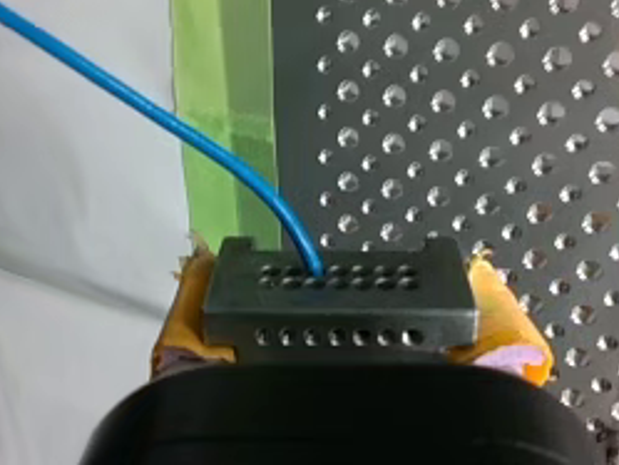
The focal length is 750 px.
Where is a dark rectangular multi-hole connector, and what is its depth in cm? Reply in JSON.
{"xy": [386, 309], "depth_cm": 11.2}
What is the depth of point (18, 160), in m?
0.407
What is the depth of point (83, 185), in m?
0.389
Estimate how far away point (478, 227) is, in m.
0.300
